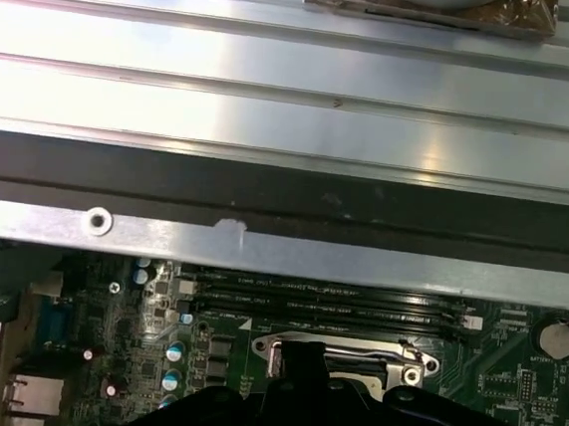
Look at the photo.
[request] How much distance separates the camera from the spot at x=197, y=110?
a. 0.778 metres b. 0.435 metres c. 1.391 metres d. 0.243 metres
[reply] d
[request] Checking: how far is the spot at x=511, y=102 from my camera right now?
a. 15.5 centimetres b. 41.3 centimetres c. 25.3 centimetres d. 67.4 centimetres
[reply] c
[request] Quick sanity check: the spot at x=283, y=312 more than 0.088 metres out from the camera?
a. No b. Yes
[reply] b
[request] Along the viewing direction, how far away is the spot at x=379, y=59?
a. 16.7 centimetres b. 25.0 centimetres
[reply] b
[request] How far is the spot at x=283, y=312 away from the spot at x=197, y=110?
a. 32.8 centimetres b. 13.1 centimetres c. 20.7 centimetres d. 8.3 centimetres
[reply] b
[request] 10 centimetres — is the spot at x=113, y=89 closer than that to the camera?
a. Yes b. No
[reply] b
